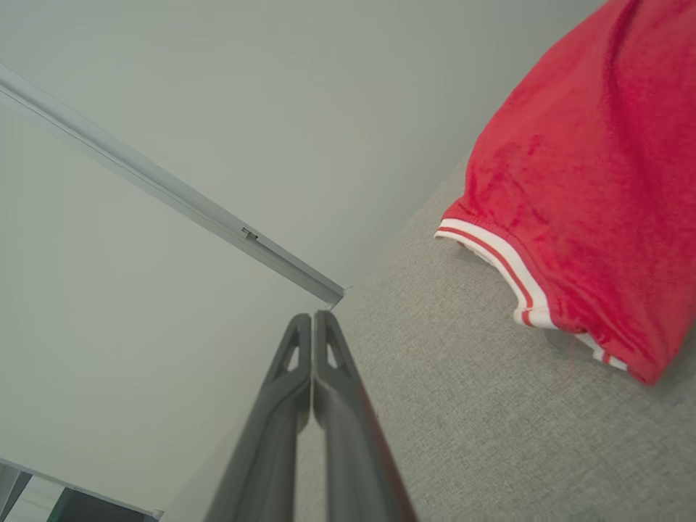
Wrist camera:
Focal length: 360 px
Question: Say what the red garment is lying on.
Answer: a grey, fabric-like surface

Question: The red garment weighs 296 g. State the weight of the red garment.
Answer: 296 g

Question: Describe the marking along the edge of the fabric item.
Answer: The edge has a white band with a thin red stripe running along it.

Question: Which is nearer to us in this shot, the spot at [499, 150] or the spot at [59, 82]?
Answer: The spot at [499, 150].

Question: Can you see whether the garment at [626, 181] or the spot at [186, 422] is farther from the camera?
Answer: The spot at [186, 422].

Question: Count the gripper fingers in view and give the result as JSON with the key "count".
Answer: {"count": 2}

